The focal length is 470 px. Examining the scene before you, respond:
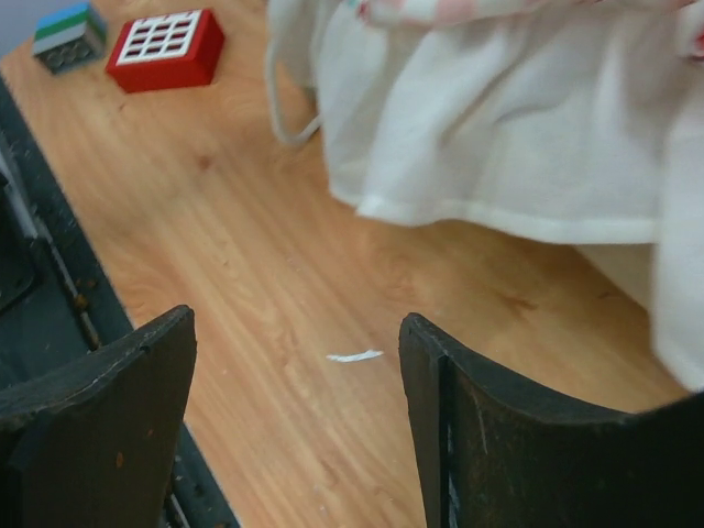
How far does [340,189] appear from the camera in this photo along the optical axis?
0.816ft

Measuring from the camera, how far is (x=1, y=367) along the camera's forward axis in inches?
13.13

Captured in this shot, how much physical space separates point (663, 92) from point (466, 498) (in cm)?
15.9

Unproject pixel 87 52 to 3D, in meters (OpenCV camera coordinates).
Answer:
(-0.275, -0.221, 0.466)

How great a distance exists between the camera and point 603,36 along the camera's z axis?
6.79 inches

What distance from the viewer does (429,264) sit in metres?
0.303

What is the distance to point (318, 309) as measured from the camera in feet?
1.004

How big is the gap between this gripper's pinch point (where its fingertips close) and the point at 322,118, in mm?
125

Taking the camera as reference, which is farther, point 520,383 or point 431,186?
point 431,186

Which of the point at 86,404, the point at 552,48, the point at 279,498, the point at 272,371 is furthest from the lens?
the point at 272,371

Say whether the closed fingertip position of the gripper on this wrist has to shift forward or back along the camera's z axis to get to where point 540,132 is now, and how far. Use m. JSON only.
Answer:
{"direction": "forward", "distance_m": 0.044}

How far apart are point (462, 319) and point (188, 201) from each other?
0.748 feet

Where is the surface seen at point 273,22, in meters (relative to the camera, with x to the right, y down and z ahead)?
(-0.053, -0.163, 0.313)

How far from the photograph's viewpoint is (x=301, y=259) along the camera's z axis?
32.4 cm

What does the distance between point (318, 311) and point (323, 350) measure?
26 millimetres

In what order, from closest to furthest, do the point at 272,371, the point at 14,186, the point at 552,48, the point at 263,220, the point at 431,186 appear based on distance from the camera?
the point at 552,48 < the point at 431,186 < the point at 272,371 < the point at 263,220 < the point at 14,186

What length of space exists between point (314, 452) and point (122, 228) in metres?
0.238

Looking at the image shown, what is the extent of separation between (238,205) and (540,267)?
215 mm

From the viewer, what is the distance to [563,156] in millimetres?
191

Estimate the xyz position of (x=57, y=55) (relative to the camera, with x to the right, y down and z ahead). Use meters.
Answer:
(-0.305, -0.216, 0.461)

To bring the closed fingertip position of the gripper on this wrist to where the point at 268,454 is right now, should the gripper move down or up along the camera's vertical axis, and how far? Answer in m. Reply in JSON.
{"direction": "down", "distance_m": 0.095}

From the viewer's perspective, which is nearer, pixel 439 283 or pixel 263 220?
pixel 439 283

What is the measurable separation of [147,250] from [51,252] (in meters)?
0.105

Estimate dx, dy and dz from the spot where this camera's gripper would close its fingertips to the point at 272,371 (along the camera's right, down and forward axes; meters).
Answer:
(-0.033, 0.050, 0.147)

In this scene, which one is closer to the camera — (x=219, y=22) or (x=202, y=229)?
(x=202, y=229)

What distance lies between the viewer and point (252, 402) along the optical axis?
0.289m

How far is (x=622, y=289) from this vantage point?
0.895 feet
